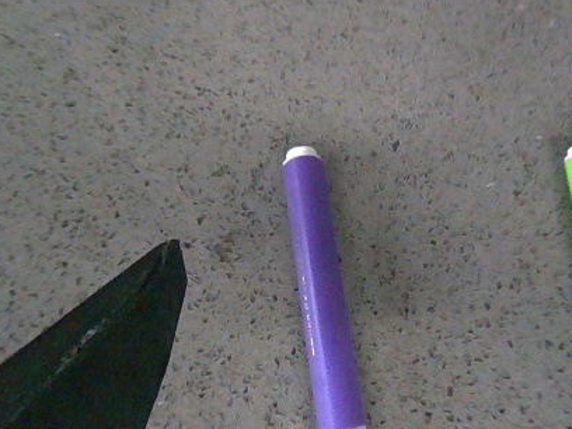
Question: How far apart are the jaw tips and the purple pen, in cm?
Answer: about 9.0 cm

